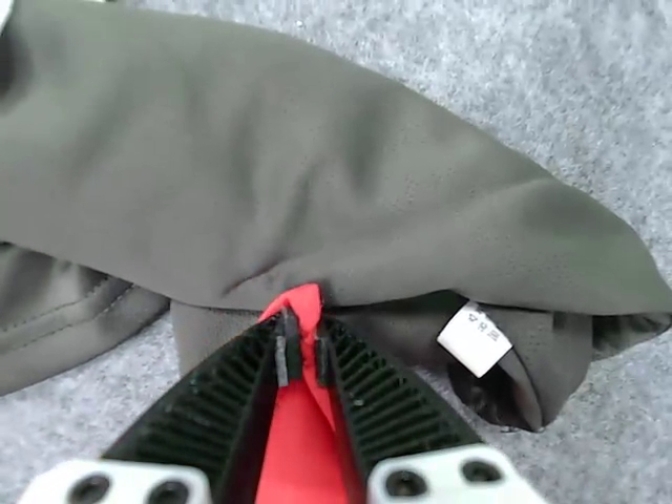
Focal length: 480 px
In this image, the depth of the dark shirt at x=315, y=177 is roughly 5 in.
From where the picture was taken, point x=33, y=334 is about 6 in away.
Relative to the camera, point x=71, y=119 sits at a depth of 5 in.
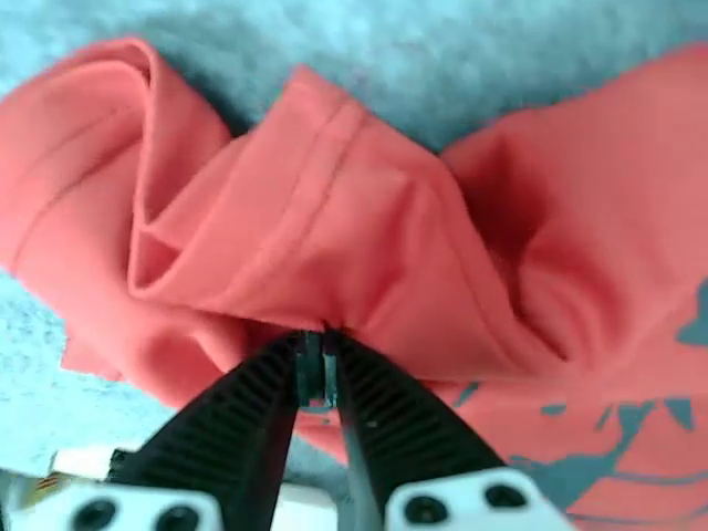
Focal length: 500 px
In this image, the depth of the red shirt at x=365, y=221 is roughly 5 in.
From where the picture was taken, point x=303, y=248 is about 5 in away.
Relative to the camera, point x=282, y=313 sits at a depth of 5 in.
